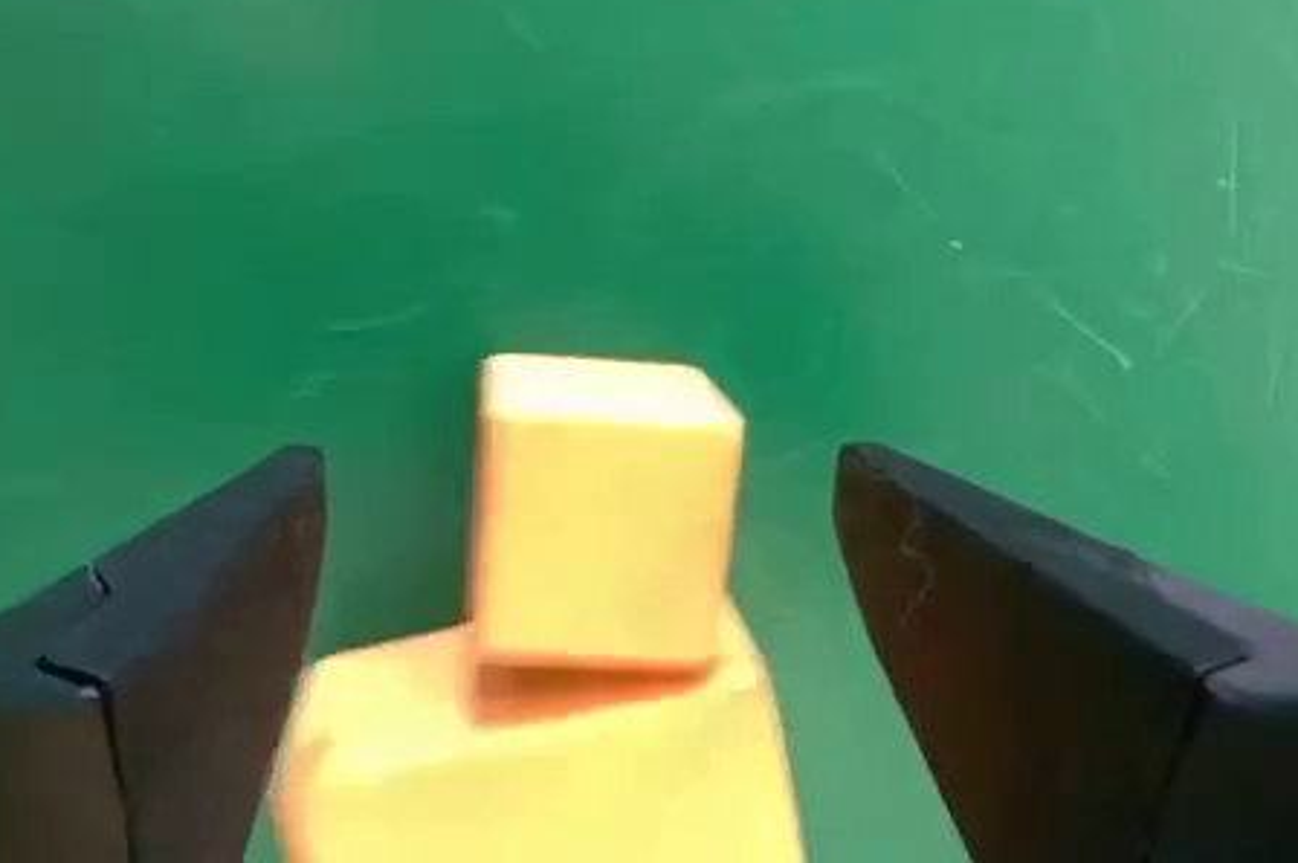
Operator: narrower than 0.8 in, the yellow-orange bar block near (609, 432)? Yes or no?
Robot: no
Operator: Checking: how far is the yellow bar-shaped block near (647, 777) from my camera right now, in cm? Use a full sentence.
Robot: From the viewpoint of this photo, the yellow bar-shaped block near (647, 777) is 11.8 cm away.
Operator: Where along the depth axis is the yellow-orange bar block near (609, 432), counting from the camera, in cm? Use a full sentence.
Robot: The range from the camera to the yellow-orange bar block near (609, 432) is 11.1 cm.
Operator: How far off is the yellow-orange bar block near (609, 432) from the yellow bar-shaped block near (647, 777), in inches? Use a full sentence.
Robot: The direct distance between the yellow bar-shaped block near (647, 777) and the yellow-orange bar block near (609, 432) works out to 1.8 in.
